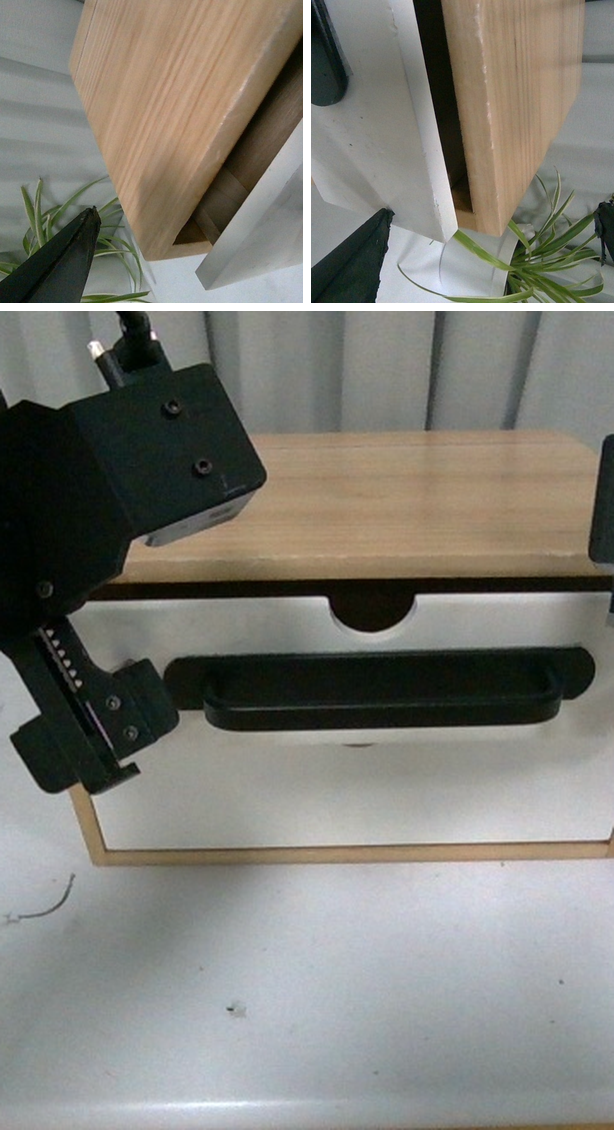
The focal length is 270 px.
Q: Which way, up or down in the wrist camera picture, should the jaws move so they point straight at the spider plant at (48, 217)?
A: down
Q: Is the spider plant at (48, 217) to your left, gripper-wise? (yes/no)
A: yes
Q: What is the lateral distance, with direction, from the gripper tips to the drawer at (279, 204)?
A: right 26 mm
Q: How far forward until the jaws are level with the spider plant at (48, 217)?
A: 260 mm
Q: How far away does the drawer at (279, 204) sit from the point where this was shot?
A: 88 mm
